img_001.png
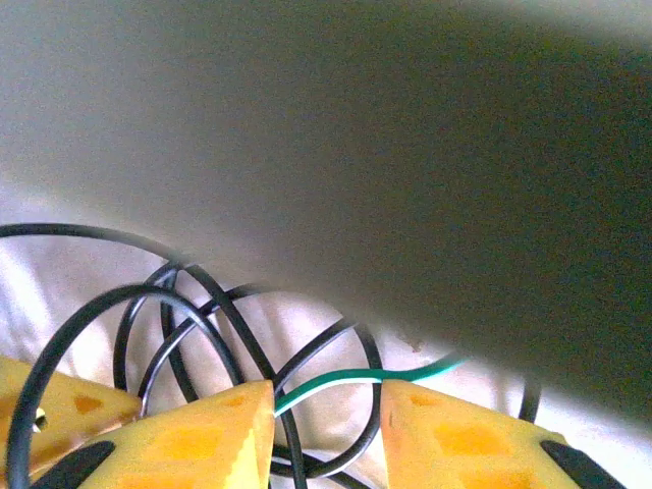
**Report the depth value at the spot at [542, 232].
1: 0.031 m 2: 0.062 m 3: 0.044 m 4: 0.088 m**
4

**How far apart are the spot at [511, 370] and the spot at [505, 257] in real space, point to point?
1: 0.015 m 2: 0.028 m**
2

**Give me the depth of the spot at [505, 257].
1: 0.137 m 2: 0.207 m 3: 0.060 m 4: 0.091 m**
4

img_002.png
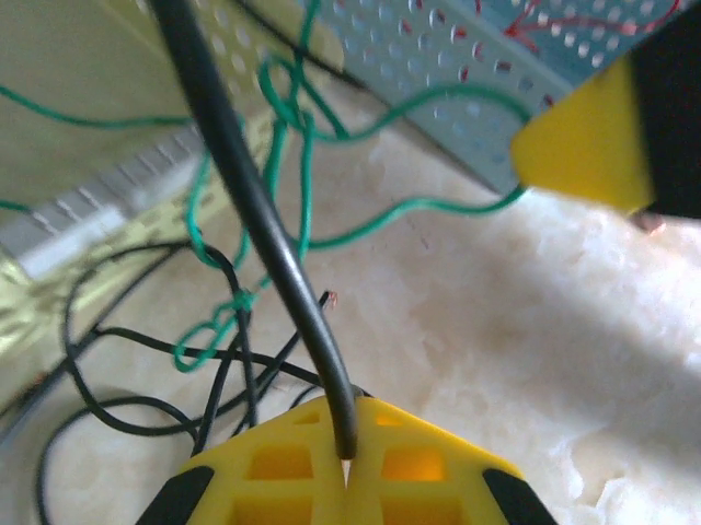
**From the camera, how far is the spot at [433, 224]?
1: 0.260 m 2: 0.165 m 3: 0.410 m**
1

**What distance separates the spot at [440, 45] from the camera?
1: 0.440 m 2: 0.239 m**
2

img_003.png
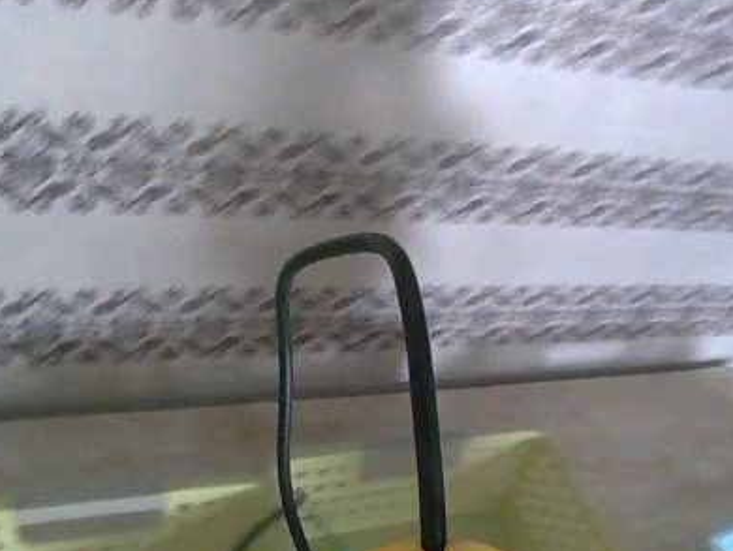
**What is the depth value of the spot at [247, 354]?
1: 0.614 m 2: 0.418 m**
1

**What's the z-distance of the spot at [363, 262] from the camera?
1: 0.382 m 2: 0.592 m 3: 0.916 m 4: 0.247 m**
2

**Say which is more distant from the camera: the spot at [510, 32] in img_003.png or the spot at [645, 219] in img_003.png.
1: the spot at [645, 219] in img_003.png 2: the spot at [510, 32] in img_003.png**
1

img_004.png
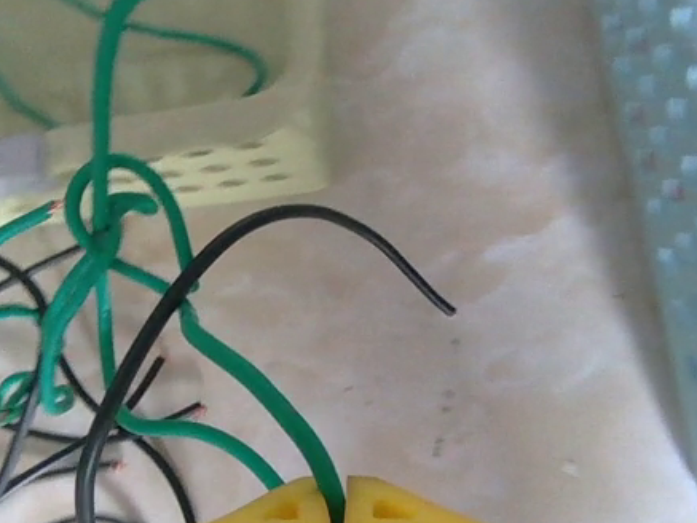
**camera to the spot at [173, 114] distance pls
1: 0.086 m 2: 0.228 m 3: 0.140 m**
3

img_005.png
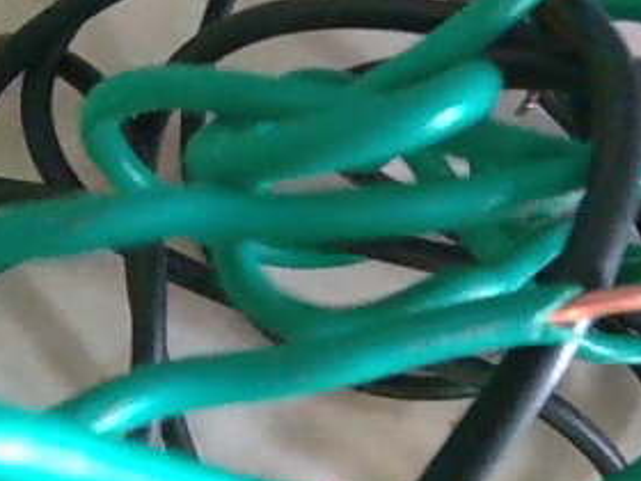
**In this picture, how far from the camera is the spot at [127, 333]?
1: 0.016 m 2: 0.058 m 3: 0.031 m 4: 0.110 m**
4

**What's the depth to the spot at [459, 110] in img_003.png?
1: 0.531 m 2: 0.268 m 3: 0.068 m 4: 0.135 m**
1

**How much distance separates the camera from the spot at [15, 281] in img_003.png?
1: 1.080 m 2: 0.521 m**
2

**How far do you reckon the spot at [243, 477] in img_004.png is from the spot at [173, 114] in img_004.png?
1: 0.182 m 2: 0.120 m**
2

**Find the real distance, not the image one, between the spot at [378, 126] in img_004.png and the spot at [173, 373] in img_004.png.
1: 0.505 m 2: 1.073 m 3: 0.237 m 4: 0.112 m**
4

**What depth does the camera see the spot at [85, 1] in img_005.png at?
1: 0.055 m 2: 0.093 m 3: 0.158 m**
2

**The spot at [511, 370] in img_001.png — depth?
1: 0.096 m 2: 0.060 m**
1

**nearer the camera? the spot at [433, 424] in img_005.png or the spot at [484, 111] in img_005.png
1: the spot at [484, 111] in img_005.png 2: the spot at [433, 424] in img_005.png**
1

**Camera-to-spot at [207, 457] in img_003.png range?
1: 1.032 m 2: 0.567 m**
2

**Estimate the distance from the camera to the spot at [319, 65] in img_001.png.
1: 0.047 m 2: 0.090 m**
2

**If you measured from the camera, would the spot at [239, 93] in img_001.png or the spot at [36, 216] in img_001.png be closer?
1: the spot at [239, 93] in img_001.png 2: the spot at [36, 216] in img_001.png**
1

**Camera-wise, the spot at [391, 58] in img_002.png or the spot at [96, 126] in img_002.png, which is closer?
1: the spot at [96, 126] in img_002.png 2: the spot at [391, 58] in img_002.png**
1

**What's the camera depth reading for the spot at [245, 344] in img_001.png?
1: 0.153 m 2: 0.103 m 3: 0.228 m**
2

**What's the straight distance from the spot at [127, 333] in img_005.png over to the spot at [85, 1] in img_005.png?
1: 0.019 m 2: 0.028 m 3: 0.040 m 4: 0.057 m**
3

